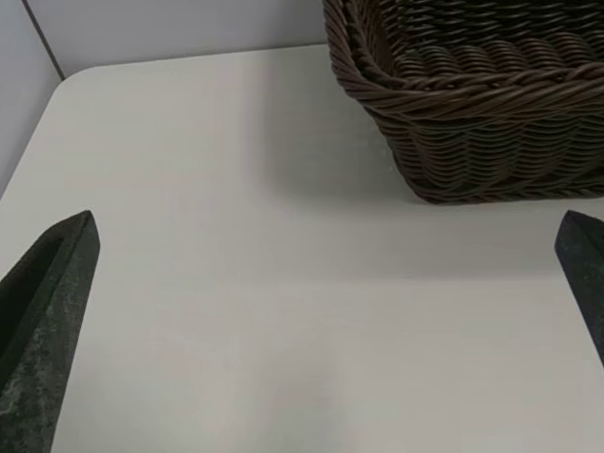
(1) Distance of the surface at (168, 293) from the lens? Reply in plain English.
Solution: Judging by eye, the surface at (168, 293) is 31.8 cm from the camera.
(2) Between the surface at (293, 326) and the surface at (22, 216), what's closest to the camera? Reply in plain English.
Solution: Between the surface at (22, 216) and the surface at (293, 326), the nearer to the camera turns out to be the surface at (293, 326).
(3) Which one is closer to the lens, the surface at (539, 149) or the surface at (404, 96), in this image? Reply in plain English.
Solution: For the surface at (539, 149) versus the surface at (404, 96), closer to the camera is the surface at (404, 96).
